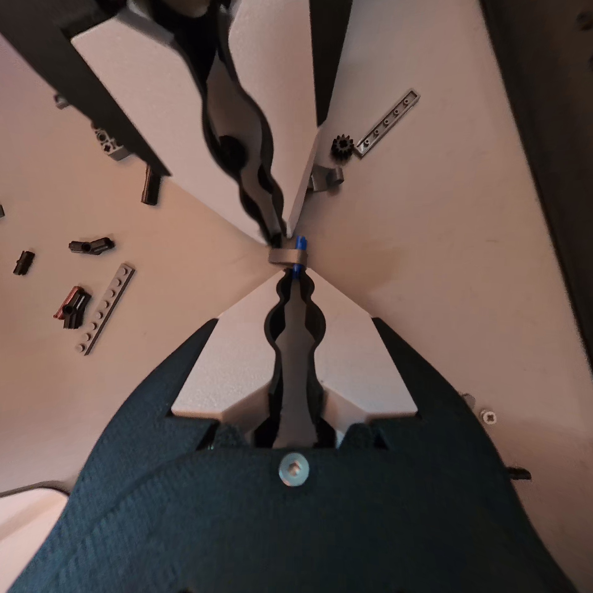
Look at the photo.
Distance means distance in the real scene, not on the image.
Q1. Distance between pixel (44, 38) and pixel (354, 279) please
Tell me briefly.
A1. Around 14.5 cm.

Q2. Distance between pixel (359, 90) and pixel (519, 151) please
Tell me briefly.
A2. Around 10.1 cm.

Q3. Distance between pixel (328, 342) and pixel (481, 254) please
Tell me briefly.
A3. Around 12.6 cm.

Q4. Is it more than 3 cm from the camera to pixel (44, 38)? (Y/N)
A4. Y

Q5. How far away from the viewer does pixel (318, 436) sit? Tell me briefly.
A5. I'd say 15.5 cm.

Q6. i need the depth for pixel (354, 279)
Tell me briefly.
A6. That's 15.4 cm.

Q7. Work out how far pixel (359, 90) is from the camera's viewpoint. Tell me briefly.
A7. About 15.2 cm from the camera.

